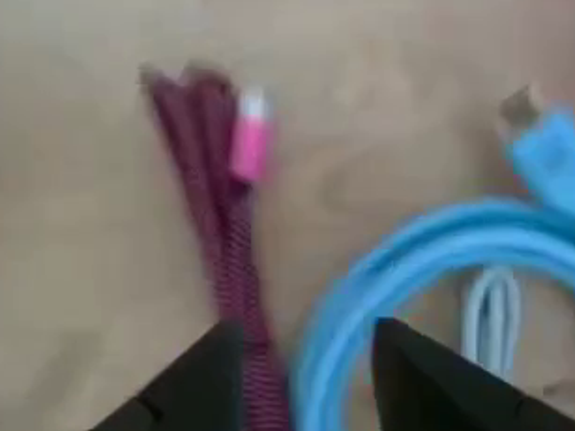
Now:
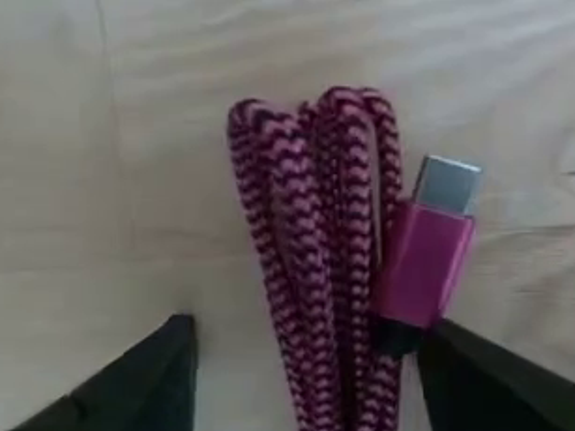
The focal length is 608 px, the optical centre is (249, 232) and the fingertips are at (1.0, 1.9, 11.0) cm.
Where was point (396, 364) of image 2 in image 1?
[246, 205]
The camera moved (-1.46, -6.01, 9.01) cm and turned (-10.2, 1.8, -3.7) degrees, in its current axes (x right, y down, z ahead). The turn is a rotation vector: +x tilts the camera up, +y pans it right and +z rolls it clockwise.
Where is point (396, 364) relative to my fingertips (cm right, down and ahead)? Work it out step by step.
Match in image 1: (246, 205)
Lens distortion: small
With the camera's turn undone = (246, 205) rotated by (10.2, -1.8, 3.7) degrees = (232, 94)
Disparity in y = 94 − 364 = -270 px
Pixels from centre = 94 − 232 = -138 px
Depth = (focal length × move down − pixels from centre × move ahead) ÷ disparity = (608 × (-6.01) − (-138) × 9.01) ÷ (-270) = (-3654.08 − (-1243.38)) ÷ (-270) = -2410.7 ÷ (-270) = 8.9 cm
Right of the camera = (x − centre x) × depth ÷ focal length = (396 − 249) × 8.9 ÷ 608 = 2.2 cm
Down from the camera = (y − centre y) × depth ÷ focal length = (364 − 232) × 8.9 ÷ 608 = 1.9 cm
Offset = (right, down, depth) − fingertips = (2.2, 1.9, 8.9) − (1.0, 1.9, 11.0) = (1.2, 0.0, -2.1) cm
If I closed now, would that point be between the fingertips? yes
